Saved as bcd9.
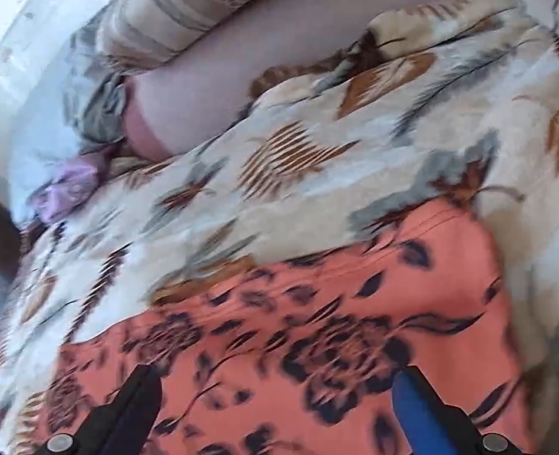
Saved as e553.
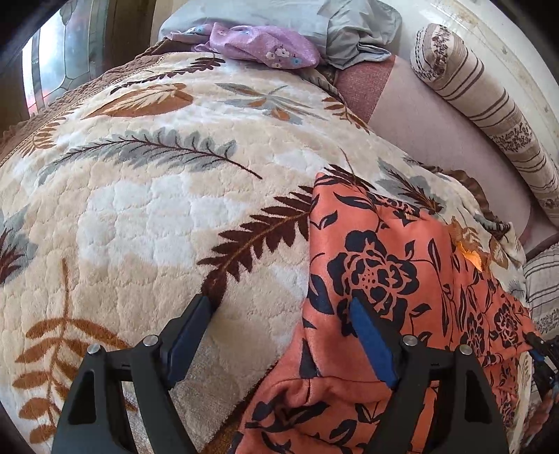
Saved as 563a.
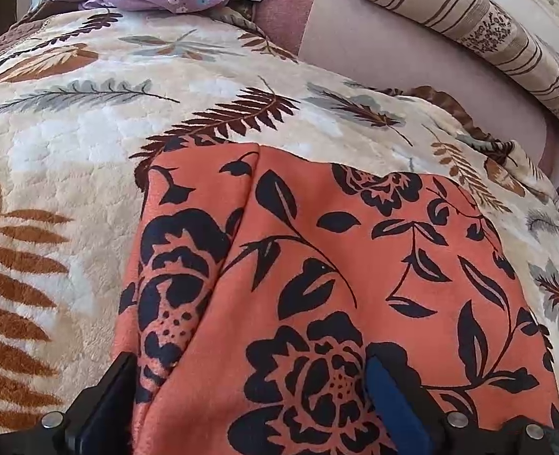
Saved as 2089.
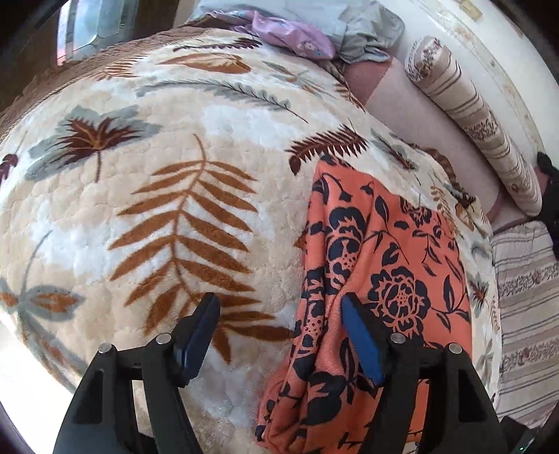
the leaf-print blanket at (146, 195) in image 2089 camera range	135 millimetres
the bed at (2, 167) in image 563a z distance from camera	150 millimetres
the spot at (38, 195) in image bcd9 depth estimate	790 millimetres
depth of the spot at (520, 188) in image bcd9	227 millimetres
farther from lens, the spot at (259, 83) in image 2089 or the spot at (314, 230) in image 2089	the spot at (259, 83) in image 2089
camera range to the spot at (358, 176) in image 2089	173 millimetres
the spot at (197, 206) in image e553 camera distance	147 millimetres
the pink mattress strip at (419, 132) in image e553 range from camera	342 millimetres
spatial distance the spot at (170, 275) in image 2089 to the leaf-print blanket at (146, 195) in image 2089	64 millimetres
